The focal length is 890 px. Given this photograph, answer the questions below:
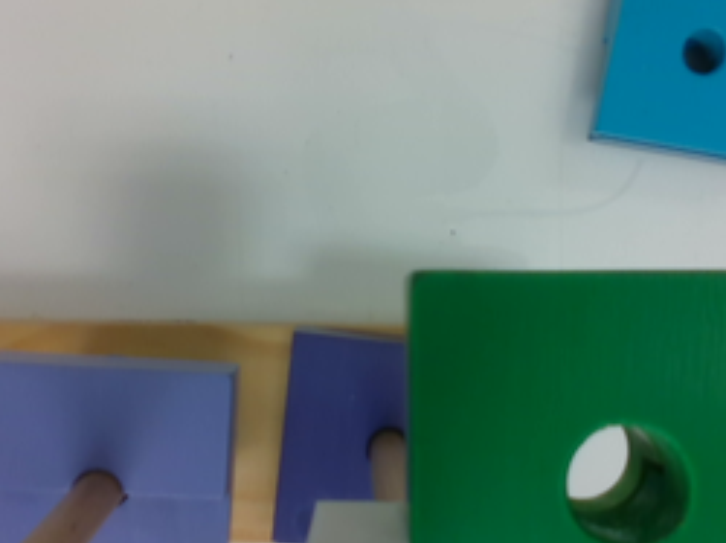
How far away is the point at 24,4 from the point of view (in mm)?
349

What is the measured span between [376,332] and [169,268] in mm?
85

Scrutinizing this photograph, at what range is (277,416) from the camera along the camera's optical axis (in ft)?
1.103

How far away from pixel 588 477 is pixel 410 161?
0.312 meters

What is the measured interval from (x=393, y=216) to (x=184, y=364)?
0.370 feet

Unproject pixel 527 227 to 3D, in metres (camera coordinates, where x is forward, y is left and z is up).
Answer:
(0.355, -0.066, 0.017)

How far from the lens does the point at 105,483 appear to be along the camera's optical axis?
26.2cm

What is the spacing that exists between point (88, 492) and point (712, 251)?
0.823 feet

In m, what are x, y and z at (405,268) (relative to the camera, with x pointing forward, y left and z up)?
(0.355, -0.017, 0.001)

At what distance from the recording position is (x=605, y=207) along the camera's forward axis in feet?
1.165

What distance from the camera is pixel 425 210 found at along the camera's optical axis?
354mm

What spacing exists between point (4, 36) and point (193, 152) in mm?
83

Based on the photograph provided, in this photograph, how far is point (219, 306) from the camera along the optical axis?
35.4cm

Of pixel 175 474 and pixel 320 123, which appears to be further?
pixel 320 123

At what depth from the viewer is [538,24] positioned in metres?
0.351

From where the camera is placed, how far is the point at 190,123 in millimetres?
351

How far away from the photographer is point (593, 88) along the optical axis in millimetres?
352

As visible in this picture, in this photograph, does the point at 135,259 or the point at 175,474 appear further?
the point at 135,259

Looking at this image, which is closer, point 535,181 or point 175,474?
point 175,474

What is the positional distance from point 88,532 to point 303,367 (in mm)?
106

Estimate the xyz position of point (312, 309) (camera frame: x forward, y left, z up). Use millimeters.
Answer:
(356, 20, -15)
